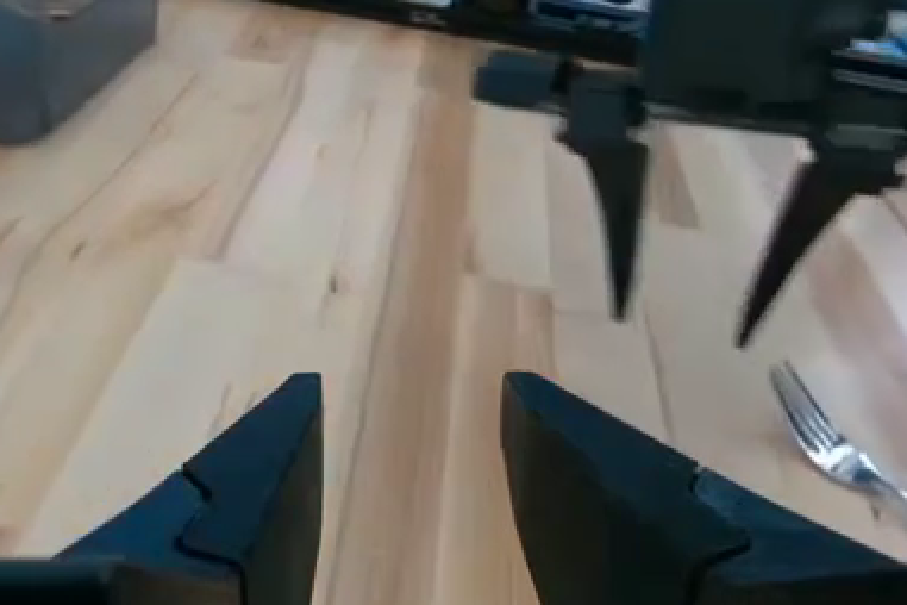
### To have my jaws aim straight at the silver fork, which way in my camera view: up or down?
down

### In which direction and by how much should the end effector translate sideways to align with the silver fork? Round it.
right by 7 inches

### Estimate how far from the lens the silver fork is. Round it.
about 12 inches

